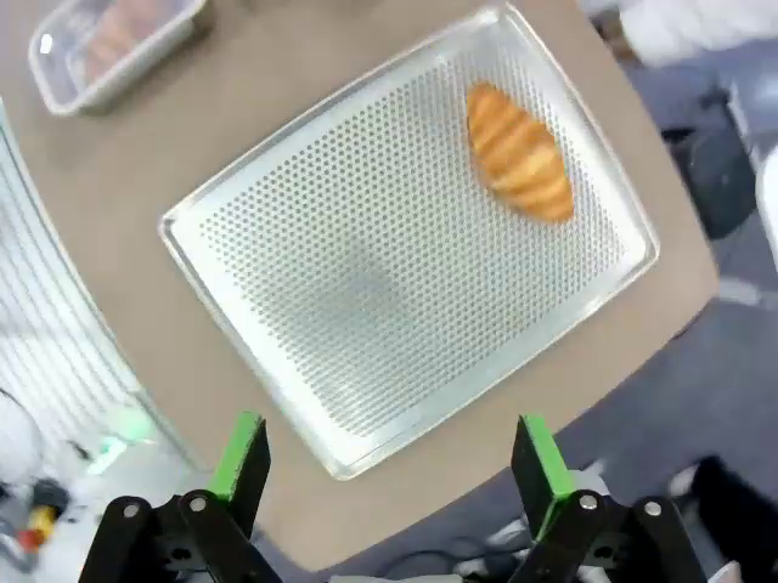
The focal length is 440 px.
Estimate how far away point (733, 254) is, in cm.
139.2
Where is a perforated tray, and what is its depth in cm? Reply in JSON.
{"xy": [379, 290], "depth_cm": 39.9}
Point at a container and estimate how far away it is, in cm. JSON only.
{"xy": [92, 45], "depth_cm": 31.4}
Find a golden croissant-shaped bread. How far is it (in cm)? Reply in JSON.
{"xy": [519, 163], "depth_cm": 34.9}
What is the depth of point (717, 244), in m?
1.38
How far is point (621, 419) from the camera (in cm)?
147.0
